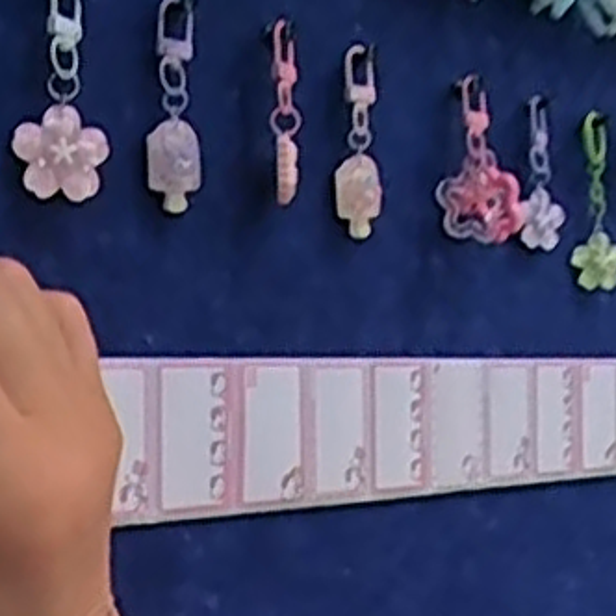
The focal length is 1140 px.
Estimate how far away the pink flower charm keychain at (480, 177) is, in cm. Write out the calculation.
Endpoints: (457, 82), (498, 244)
True size ~ 6.6 cm
Apparent size = sqrt((498 - 457)**2 + (244 - 82)**2) = 167 px
Depth = focal length * true size / apparent size = 1140 * 6.6 / 167 = 45.1 cm
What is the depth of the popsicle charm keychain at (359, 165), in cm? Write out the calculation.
Endpoints: (359, 43), (358, 240)
True size ~ 7.2 cm
Apparent size = sqrt((359 - 358)**2 + (240 - 43)**2) = 197 px
Depth = focal length * true size / apparent size = 1140 * 7.2 / 197 = 41.7 cm
